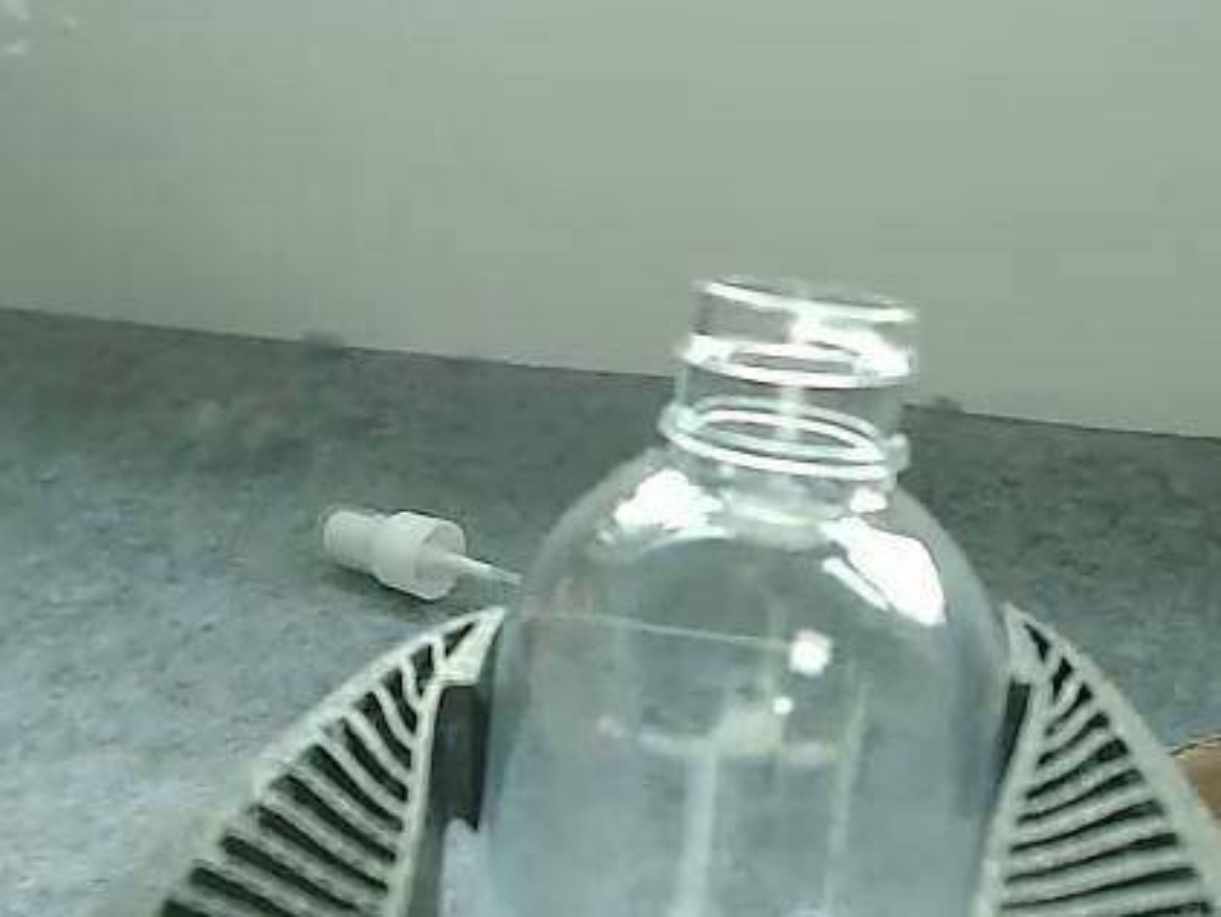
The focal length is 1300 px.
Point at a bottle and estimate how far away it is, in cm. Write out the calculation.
Location: (747, 695)
Endpoints: (491, 673), (1002, 713)
Apparent size = sqrt((1002 - 491)^2 + (713 - 673)^2) = 513 px
True size ≈ 4.6 cm
Distance from the camera = focal length * true size / apparent size = 1300 * 4.6 / 513 = 11.7 cm
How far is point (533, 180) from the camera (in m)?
0.48
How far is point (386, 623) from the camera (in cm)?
36.4
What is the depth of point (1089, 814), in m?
0.10
